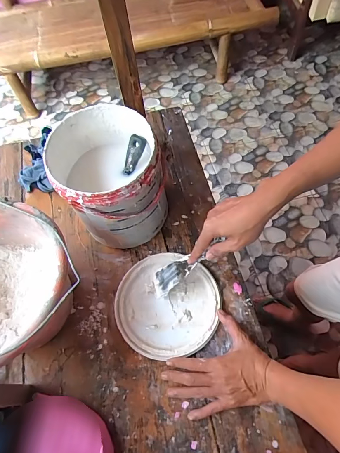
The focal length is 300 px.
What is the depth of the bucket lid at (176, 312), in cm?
52.1
